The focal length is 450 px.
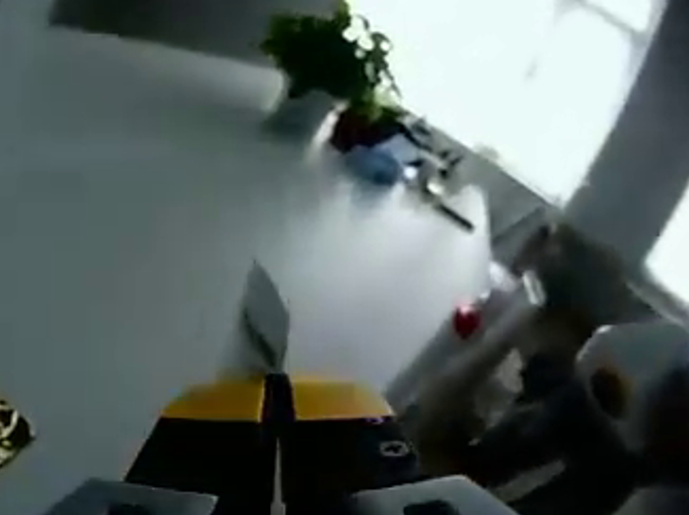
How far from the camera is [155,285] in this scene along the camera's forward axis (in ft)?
1.190

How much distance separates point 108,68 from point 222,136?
0.986 ft

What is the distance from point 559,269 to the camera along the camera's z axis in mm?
2001

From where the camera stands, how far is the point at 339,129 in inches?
47.44

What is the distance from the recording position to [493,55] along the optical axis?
2152 millimetres

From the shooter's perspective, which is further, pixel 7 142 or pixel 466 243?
pixel 466 243

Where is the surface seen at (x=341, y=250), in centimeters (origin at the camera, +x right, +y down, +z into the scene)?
(-0.4, -1.0, 64.2)

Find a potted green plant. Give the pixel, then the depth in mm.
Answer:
[328, 64], 1020 mm

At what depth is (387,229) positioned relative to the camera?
0.835 meters

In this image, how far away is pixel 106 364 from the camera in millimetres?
270

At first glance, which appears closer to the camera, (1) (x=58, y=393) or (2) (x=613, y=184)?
(1) (x=58, y=393)

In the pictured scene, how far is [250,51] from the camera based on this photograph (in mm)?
2368

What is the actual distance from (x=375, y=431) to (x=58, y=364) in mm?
249

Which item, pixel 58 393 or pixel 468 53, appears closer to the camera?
pixel 58 393

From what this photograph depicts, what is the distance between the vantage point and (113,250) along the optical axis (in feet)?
1.201

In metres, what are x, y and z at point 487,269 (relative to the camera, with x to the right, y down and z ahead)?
(0.312, 0.033, 0.950)

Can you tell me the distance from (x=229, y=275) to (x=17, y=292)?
0.214m

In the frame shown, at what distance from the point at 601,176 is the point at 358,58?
1.814 meters
